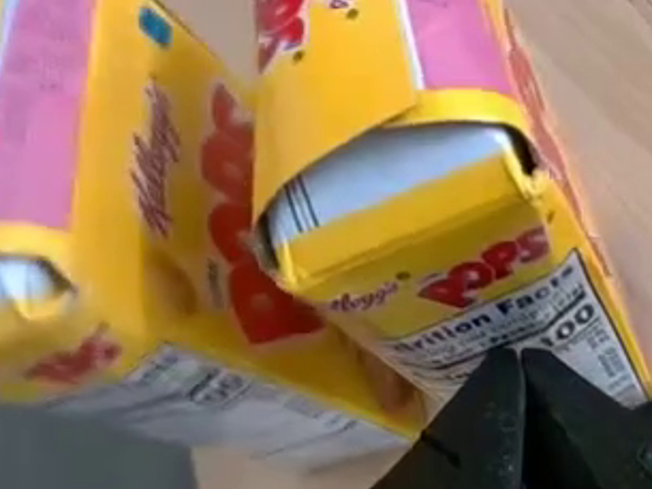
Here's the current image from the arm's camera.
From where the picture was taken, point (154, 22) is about 5.8 in away.
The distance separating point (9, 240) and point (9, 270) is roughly 0.2 in.
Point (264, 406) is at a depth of 5.9 in.
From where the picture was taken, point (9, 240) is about 4.0 in away.
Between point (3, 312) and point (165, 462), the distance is 58.6 in.
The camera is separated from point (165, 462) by 59.1 in.
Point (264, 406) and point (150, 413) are 0.9 in apart.
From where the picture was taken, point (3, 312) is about 4.2 in away.
